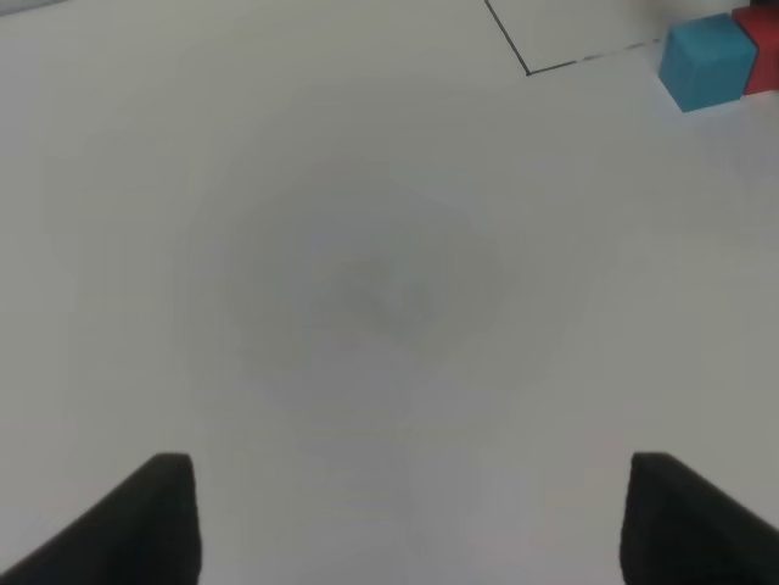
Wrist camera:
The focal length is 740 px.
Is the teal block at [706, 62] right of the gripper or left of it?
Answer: right
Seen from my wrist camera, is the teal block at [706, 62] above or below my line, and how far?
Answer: up 3.2 cm
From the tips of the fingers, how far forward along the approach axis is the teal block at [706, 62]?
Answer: 33.8 cm
